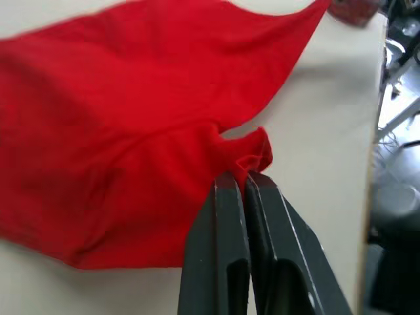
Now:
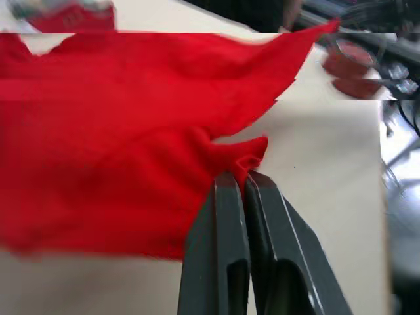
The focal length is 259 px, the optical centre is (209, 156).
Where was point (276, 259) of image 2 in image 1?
on the gripper
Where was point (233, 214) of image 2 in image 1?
on the gripper
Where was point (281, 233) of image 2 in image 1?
on the gripper
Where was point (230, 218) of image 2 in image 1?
on the gripper
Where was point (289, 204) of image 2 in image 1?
on the gripper
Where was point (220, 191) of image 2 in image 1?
on the gripper
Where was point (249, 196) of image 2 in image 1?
on the gripper
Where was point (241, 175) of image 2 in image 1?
on the gripper
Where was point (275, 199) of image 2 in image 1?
on the gripper
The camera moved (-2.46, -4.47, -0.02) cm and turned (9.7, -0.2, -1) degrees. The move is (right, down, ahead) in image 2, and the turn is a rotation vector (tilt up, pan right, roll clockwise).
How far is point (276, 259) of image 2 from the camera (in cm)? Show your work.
In image 1: it moves with the camera, so can't triangulate
Estimated depth ~ 5.8 cm
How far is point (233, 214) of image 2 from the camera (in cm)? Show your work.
In image 1: it moves with the camera, so can't triangulate
Estimated depth ~ 6.6 cm
